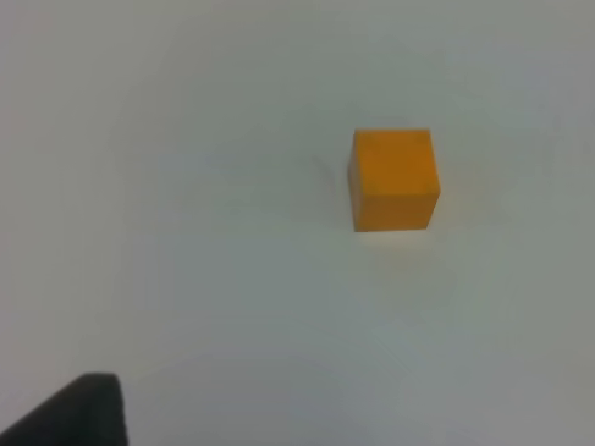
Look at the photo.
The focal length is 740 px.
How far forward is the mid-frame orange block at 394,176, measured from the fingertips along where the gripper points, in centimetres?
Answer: 23.4 cm
